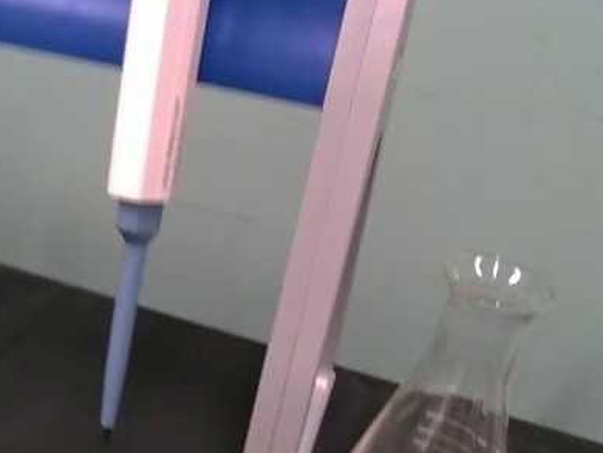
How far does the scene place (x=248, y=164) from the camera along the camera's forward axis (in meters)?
0.673

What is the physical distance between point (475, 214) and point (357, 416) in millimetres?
306

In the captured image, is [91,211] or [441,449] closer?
[441,449]

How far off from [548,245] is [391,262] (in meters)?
0.151

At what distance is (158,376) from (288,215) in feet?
1.070

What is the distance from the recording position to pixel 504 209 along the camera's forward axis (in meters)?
0.613

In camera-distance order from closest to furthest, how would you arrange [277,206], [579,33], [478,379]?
[478,379] < [579,33] < [277,206]

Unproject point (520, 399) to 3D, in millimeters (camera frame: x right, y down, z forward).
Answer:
(237, 190, 675)

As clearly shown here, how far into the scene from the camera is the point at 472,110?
0.593 m

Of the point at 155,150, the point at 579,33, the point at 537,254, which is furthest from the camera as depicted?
the point at 537,254

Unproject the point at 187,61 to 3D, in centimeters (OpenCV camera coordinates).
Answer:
(-4.1, -5.9, 22.0)

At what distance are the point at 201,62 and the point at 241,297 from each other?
1.699 ft

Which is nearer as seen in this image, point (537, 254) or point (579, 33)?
point (579, 33)

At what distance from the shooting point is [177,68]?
21.6 centimetres

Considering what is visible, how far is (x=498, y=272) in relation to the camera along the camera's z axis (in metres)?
0.261

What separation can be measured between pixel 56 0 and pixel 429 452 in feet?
0.781

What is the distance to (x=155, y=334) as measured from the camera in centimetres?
42.3

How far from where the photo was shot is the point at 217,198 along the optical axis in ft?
2.292

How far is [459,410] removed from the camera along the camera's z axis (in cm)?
24.4

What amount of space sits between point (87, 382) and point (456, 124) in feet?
1.356

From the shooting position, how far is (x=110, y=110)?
70.5 centimetres

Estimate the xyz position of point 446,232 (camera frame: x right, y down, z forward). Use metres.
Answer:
(0.145, 0.007, 0.636)

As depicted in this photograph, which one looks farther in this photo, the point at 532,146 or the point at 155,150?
the point at 532,146
